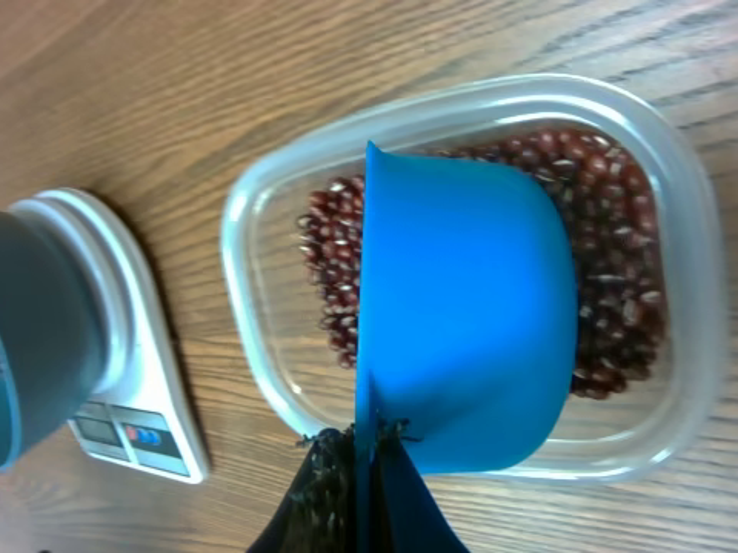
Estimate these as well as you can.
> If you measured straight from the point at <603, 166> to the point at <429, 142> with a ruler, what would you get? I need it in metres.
0.052 m
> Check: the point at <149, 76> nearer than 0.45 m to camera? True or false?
true
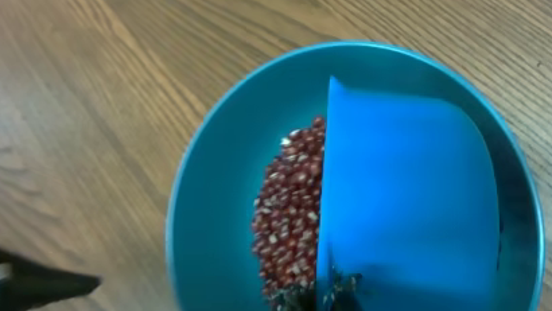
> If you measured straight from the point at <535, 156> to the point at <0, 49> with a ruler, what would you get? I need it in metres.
0.499 m
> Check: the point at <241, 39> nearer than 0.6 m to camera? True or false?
true
